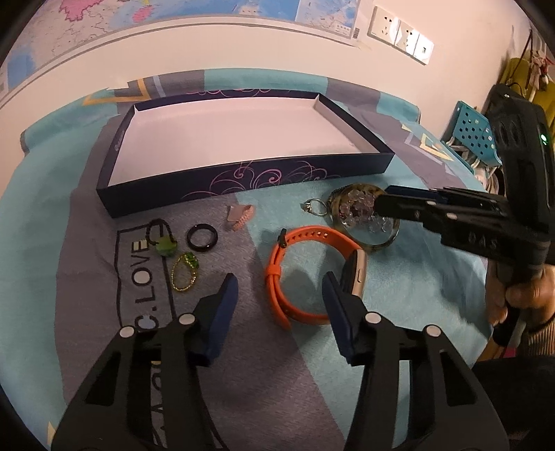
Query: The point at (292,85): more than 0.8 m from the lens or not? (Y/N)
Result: N.
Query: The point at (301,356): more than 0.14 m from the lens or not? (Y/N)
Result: N.
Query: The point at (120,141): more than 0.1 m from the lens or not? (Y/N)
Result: Y.
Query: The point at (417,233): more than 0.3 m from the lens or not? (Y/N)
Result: N.
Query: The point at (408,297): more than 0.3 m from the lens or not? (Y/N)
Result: N.
